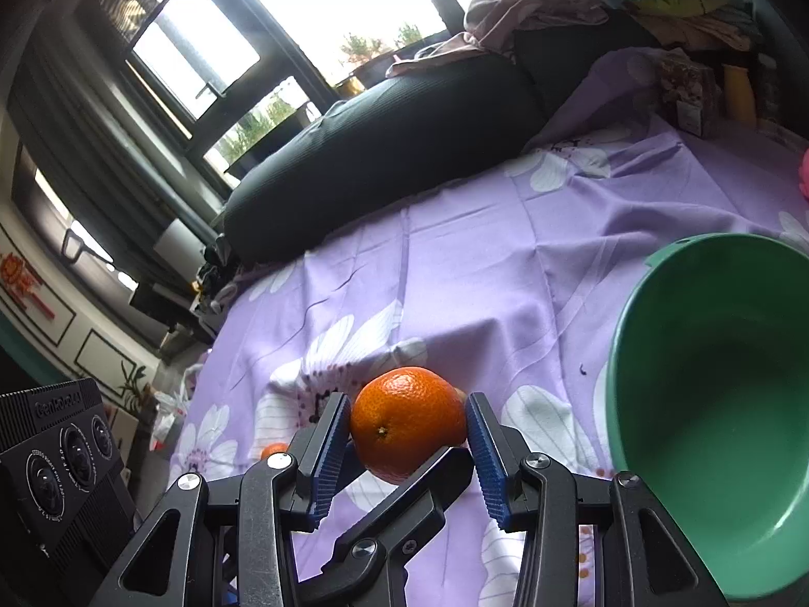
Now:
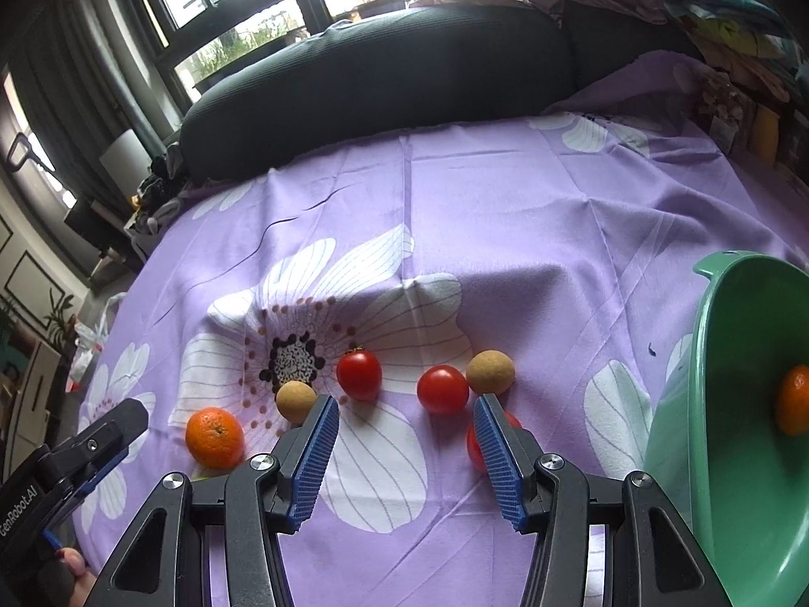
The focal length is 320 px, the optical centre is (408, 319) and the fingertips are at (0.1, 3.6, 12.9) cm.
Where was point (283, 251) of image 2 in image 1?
[319, 329]
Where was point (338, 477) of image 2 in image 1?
[361, 490]
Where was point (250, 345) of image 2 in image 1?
[301, 400]
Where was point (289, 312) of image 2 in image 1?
[323, 375]
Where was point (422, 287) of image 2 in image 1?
[402, 350]
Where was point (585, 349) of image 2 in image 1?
[505, 381]
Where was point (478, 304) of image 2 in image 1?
[439, 356]
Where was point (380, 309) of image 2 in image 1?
[378, 368]
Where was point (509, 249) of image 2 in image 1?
[468, 307]
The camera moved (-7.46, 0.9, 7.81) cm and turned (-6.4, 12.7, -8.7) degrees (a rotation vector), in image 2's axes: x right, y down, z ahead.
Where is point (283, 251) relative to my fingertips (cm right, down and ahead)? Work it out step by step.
Same point in image 1: (319, 329)
Lens distortion: too large to triangulate
Depth ≈ 26.4 cm
Right of the camera ≈ -11.1 cm
Down from the camera ≈ -6.0 cm
From the fingertips = (right, down, depth) - fingertips = (-11.1, -6.0, 26.4) - (0.1, 3.6, 12.9) = (-11.2, -9.6, 13.5) cm
Between the fingers? no
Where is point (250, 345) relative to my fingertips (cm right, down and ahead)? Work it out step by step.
Same point in image 1: (301, 400)
Lens distortion: small
Corrected for the turn = (301, 400) rotated by (6.4, -12.7, 8.7) degrees = (208, 345)
Parallax in x = 208 - 250 = -42 px
Pixels from centre = 208 - 408 = -200 px
Depth = (focal length × move right - pixels from centre × move ahead) / parallax = (320 × (-7.46) - (-200) × 7.81) / (-42) = (-2387.2 - (-1562)) / (-42) = -825.2 / (-42) = 19.6 cm
Right of the camera ≈ -10.6 cm
Down from the camera ≈ 1.8 cm
From the fingertips = (right, down, depth) - fingertips = (-10.6, 1.8, 19.6) - (0.1, 3.6, 12.9) = (-10.7, -1.8, 6.7) cm
Between the fingers? no
